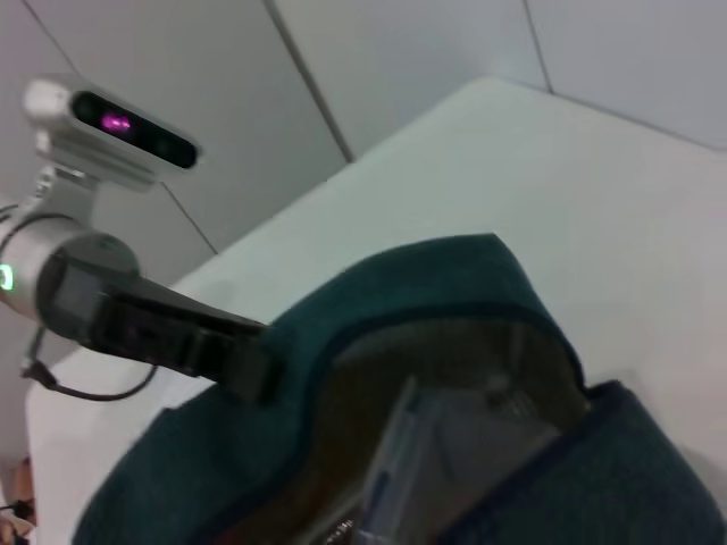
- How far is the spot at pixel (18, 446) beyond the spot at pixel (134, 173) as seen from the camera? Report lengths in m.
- about 1.31 m
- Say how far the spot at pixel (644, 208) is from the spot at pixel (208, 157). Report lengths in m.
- about 1.02 m
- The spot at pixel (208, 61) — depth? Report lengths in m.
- about 1.28 m
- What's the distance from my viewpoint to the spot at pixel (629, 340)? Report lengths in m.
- about 0.45 m
